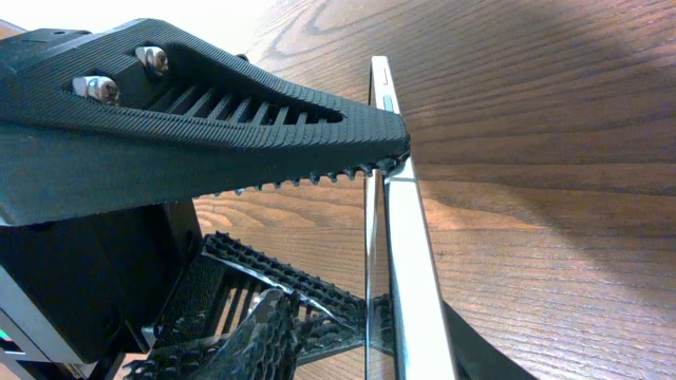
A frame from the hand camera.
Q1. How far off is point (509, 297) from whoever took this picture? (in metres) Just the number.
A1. 0.179

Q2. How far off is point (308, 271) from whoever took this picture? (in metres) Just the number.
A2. 0.301

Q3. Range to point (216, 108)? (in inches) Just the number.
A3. 2.9

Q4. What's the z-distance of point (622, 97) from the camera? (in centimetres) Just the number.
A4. 16.7

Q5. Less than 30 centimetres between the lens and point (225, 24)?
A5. No

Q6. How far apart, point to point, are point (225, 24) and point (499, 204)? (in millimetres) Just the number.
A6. 557

